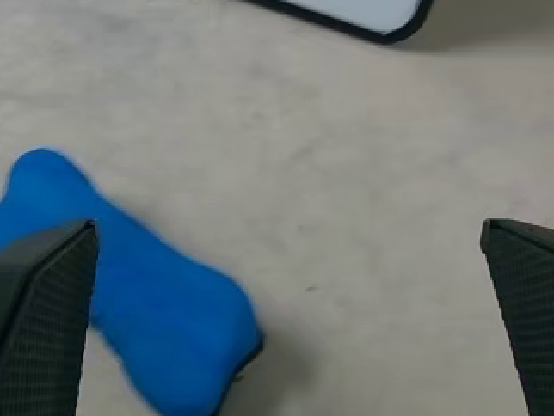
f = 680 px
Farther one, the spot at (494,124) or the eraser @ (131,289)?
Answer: spot at (494,124)
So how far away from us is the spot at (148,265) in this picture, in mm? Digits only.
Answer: 151
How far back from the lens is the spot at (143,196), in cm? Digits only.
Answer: 18.3
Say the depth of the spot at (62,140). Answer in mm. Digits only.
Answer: 191
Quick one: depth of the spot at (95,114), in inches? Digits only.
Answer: 7.8
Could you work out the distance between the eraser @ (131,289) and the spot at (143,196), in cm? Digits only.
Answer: 4.1
